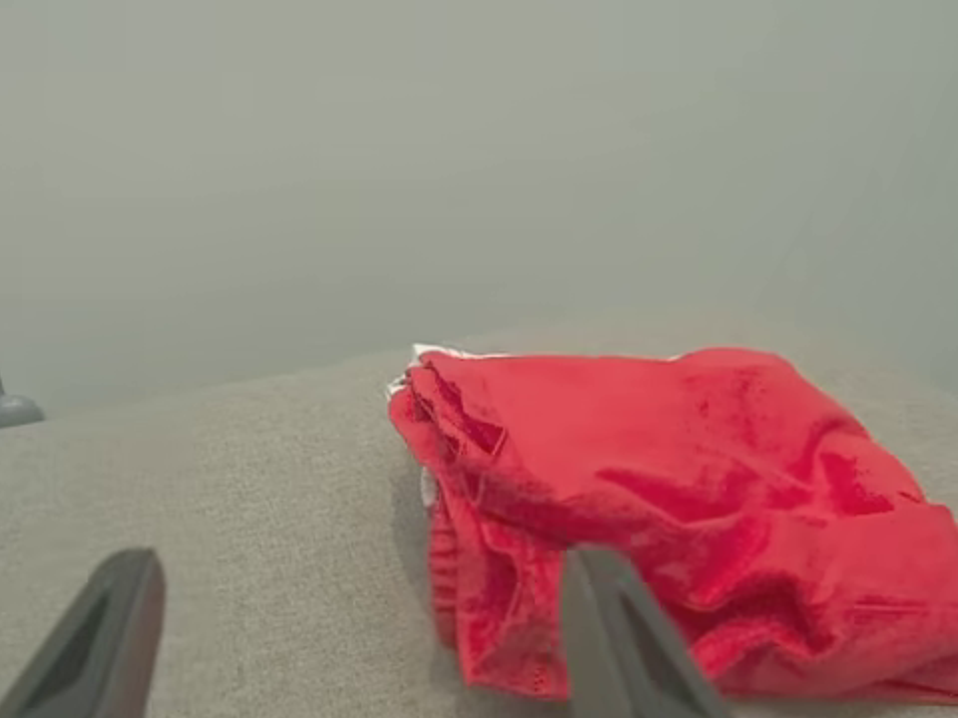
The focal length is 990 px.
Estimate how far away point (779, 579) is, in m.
0.243
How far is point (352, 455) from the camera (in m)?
0.388
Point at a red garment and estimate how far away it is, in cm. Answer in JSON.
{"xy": [693, 463], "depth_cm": 27.5}
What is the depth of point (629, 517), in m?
0.241
